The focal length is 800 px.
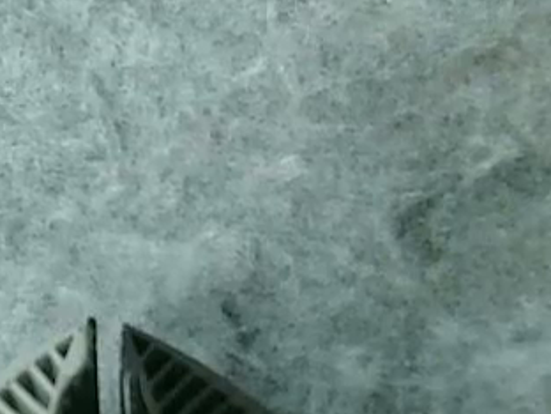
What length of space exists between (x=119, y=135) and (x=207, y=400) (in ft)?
0.21

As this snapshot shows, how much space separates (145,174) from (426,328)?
0.06 meters

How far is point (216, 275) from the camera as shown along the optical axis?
0.15 m

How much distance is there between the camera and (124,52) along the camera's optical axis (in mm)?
164

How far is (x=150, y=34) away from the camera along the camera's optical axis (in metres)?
0.17

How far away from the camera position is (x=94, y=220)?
0.15 m

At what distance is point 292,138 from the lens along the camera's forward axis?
6.34 inches

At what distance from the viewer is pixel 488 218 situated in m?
0.16

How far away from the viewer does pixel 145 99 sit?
161 millimetres

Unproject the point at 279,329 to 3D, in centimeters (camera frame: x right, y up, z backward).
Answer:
(0.1, -2.3, -14.9)

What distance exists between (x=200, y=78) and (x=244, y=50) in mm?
11

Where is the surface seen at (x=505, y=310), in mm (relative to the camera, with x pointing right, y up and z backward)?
(43, -20, -155)

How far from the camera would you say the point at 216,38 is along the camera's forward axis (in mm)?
167

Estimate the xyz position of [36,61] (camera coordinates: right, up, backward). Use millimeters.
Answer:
(-49, 30, -161)

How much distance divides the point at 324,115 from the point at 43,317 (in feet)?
0.22

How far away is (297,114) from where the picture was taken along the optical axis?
0.534 feet

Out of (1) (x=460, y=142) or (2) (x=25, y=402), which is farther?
(1) (x=460, y=142)

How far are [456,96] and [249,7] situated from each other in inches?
1.81

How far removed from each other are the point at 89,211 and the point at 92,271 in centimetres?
1.2

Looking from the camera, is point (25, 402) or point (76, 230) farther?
point (76, 230)
